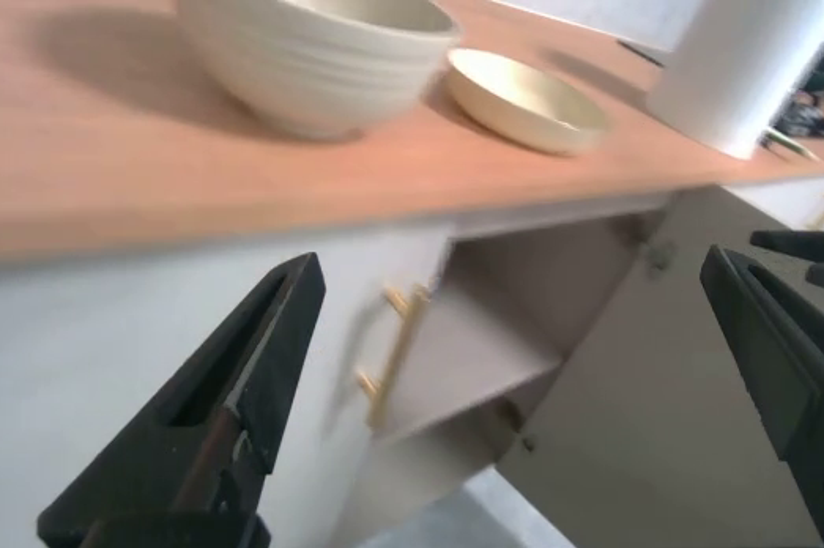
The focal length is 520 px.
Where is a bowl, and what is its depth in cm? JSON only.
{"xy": [330, 63], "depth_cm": 21.6}
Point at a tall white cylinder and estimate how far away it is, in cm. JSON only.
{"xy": [750, 44], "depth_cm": 50.7}
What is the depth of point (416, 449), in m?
0.881
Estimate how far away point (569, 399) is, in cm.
75.0
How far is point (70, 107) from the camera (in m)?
0.208
